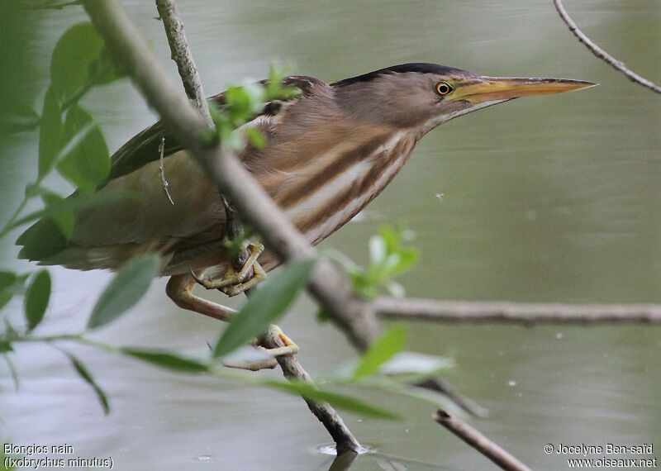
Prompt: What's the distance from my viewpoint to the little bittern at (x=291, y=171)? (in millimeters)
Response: About 508 mm

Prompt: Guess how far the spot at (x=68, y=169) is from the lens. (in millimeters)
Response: About 271 mm

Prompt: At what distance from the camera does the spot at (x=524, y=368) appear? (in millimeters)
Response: About 623 mm

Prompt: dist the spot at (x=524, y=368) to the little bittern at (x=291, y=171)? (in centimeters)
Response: About 17 cm

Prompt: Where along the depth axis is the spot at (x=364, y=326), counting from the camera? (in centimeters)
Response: About 24 cm

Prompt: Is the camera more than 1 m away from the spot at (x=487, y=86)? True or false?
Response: False

